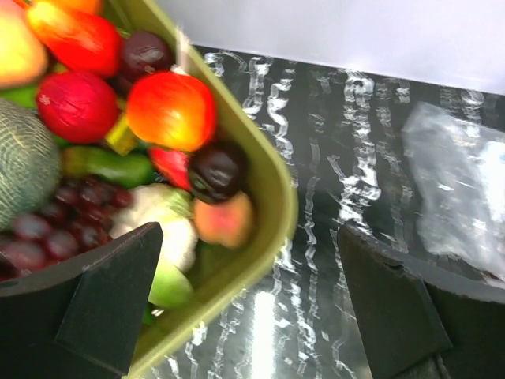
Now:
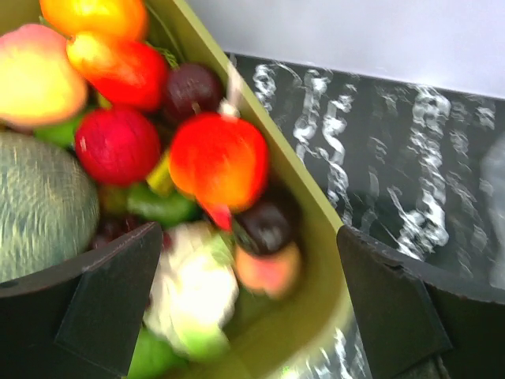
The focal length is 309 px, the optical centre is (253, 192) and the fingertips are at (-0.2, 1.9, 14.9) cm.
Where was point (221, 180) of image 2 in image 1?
[174, 123]
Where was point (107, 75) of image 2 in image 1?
[66, 39]
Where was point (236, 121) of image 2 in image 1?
[185, 76]
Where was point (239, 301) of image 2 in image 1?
[200, 254]
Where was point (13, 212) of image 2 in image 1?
out of view
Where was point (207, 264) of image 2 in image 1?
[166, 216]
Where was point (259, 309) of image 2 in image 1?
[218, 265]
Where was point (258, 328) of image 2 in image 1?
[217, 278]
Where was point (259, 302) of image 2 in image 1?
[218, 260]
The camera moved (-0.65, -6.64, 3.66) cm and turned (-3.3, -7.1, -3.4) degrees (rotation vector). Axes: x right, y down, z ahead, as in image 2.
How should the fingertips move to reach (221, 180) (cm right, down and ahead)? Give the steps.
Match in image 1: (174, 123)
Lens distortion: small
Without the rotation = (174, 123) rotated by (3.3, 7.1, 3.4) degrees = (218, 102)
Parallax in y = 102 - 180 = -78 px
Pixels from centre = 102 - 192 = -90 px
Depth = (focal length · move down - pixels from centre · move ahead) / parallax = (309 · (-6.64) - (-90) · 3.66) / (-78) = (-2051.76 - (-329.4)) / (-78) = -1722.36 / (-78) = 22.1 cm
Right of the camera = (x - centre x) · depth / focal length = (221 - 253) · 22.1 / 309 = -2.3 cm
Down from the camera = (y - centre y) · depth / focal length = (180 - 192) · 22.1 / 309 = -0.9 cm
Offset = (right, down, depth) - fingertips = (-2.3, -0.9, 22.1) - (-0.2, 1.9, 14.9) = (-2.1, -2.8, 7.2) cm
Between the fingers? no
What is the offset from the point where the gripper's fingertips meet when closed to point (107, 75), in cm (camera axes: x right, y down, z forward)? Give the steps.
Match in image 1: (66, 39)
Lens distortion: small
Without the rotation = (66, 39) rotated by (3.3, 7.1, 3.4) degrees = (119, 17)
Parallax in y = 17 - 75 = -58 px
Pixels from centre = 17 - 192 = -175 px
Depth = (focal length · move down - pixels from centre · move ahead) / parallax = (309 · (-6.64) - (-175) · 3.66) / (-58) = (-2051.76 - (-640.5)) / (-58) = -1411.26 / (-58) = 24.3 cm
Right of the camera ≈ -11.6 cm
Down from the camera ≈ -9.3 cm
Offset = (right, down, depth) - fingertips = (-11.6, -9.3, 24.3) - (-0.2, 1.9, 14.9) = (-11.4, -11.2, 9.4) cm
Between the fingers? no
